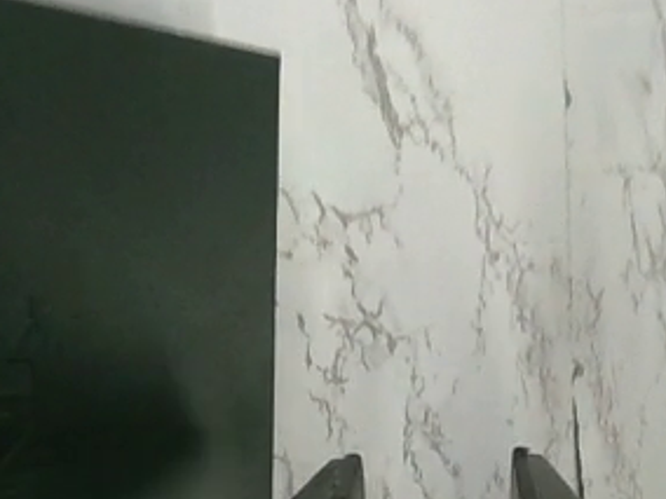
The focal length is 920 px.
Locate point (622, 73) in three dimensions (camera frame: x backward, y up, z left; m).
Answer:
(-0.294, 0.056, -0.093)

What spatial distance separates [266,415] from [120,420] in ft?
0.096

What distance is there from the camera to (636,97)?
0.987 feet

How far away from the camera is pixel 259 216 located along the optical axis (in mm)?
161

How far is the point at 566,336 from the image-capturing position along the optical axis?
278 millimetres

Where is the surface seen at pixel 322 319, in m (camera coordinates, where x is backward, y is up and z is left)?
(-0.207, -0.016, 0.002)

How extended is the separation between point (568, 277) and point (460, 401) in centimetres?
6.1

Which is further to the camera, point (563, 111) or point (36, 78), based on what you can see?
point (563, 111)

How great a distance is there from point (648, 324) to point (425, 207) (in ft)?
0.426

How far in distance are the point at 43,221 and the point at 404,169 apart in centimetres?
10.8

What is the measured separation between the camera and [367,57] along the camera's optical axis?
0.213 meters

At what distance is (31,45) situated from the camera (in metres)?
0.132

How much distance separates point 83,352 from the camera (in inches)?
5.47

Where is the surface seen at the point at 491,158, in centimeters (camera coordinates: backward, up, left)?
(-24.7, 2.4, -4.3)

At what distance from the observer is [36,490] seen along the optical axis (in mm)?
134

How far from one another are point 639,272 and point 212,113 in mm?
202

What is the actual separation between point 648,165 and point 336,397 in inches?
6.24

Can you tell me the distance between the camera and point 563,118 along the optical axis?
27.0cm

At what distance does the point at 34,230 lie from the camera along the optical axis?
133 millimetres
